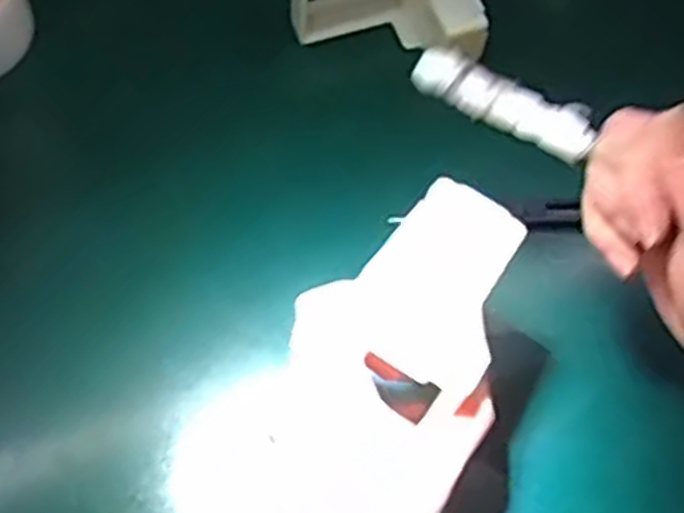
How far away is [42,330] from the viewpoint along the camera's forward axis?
1.880 ft

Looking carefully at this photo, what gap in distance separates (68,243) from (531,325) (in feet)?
0.98

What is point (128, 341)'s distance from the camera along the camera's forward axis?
59.4cm

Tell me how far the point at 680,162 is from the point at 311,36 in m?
0.28

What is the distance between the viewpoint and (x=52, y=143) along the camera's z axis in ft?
1.86

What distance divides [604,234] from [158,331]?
0.33 meters

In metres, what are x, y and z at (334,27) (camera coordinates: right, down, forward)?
(-0.006, -0.138, 0.561)

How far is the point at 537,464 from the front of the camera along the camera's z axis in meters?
0.45

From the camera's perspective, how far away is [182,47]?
1.849 ft

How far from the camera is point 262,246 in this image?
59.3cm

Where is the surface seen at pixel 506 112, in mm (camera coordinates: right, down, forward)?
(66, -57, 371)

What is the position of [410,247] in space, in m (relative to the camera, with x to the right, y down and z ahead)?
(0.028, -0.002, 0.374)

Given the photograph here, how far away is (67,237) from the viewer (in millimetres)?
576

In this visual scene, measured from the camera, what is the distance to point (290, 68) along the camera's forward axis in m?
0.56

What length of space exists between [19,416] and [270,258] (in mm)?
195

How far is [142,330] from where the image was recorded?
59.4cm
